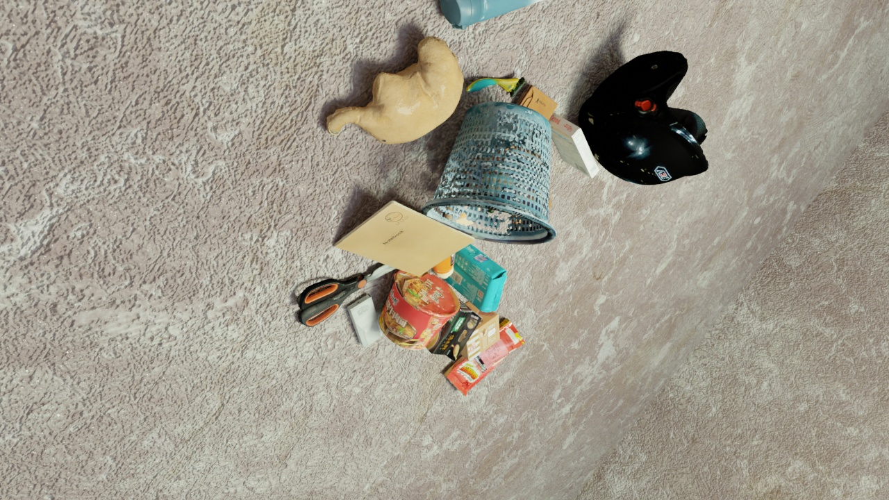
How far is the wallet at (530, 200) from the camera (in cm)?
135.5
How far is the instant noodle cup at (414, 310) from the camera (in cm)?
122.3
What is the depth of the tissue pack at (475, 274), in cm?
128.2
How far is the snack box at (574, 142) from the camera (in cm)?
128.5
